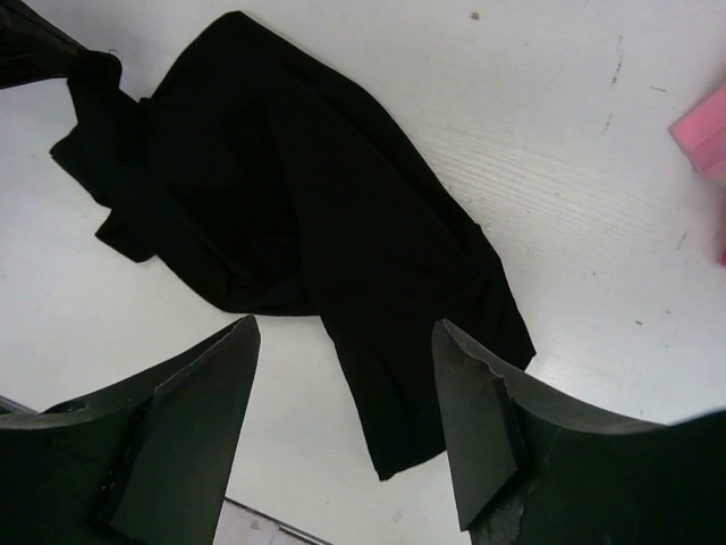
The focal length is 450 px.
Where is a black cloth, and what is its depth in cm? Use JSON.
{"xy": [263, 175], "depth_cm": 32.4}
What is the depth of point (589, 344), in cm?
35.5
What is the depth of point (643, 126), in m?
0.323
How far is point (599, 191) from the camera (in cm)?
33.6
